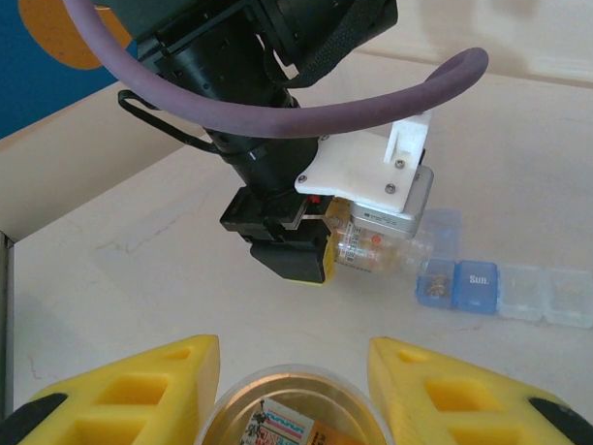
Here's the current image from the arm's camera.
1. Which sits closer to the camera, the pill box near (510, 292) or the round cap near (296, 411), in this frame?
round cap
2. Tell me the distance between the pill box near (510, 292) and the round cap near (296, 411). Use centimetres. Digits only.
24.3
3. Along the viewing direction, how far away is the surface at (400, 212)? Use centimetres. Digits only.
21.0
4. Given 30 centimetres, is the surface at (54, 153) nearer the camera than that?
nope
